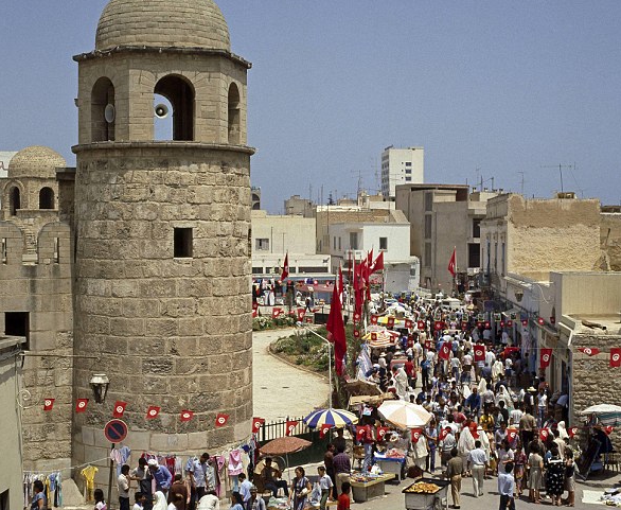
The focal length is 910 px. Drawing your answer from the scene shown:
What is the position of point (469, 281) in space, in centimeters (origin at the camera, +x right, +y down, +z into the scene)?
(1037, 172, 5919)

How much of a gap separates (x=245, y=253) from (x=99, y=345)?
3.21 meters

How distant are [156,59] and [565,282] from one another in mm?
13932

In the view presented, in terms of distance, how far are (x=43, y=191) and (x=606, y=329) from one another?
2424 cm

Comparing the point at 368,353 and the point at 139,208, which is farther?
the point at 368,353

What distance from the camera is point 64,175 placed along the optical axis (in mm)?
18293

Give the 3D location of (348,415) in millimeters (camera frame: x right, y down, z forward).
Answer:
(779, 3312, 18870)

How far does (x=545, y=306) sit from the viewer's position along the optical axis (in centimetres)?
2722

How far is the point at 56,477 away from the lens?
56.4ft

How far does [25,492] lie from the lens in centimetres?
1692

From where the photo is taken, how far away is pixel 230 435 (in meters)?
17.2

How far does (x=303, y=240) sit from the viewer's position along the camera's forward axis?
79688 mm

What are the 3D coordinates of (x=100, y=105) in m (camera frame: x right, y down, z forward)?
(-3.99, -2.83, 17.28)

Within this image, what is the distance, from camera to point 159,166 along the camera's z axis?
16.4 m

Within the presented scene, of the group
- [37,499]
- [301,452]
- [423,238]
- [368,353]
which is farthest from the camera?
[423,238]

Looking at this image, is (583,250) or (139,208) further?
(583,250)

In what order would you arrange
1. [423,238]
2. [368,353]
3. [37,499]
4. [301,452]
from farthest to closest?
[423,238]
[368,353]
[301,452]
[37,499]

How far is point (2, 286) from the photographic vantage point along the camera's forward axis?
17044 mm

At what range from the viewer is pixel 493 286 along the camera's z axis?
141ft

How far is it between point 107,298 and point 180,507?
3989mm

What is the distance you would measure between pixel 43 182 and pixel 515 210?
64.5 feet

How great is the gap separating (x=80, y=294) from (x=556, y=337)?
12.9 meters

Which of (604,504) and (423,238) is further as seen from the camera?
(423,238)
